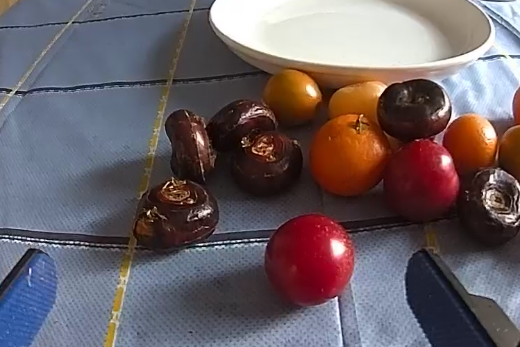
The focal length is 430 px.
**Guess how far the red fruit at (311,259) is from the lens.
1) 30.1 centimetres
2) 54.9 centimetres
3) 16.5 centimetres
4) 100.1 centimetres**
3)

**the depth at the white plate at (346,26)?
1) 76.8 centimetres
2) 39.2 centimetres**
2)

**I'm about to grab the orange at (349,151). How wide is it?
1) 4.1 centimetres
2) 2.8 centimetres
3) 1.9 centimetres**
1)

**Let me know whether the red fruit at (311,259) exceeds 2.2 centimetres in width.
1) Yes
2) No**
1)

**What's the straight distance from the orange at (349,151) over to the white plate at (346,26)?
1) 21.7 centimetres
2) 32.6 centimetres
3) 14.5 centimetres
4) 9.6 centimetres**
1)

